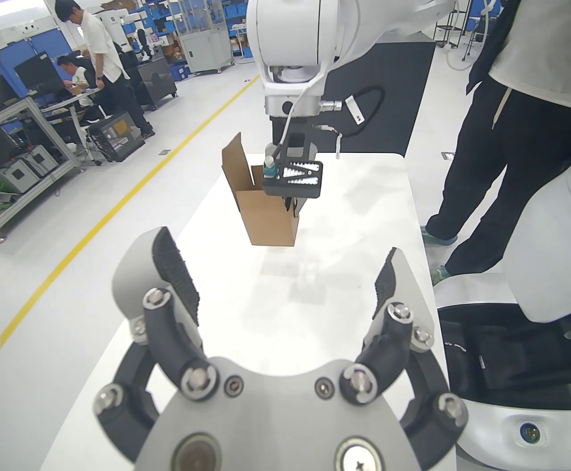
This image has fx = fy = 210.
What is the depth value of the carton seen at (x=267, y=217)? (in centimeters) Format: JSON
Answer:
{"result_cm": 35.0}
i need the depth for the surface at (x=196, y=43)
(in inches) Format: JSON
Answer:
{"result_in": 183.8}
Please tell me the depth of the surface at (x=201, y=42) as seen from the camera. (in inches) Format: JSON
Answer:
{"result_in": 183.4}
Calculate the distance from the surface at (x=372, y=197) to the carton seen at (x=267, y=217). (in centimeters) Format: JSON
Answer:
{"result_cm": 35.3}
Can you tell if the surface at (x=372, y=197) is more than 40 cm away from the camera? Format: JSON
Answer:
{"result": true}
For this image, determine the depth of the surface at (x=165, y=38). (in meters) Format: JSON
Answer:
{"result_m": 5.380}
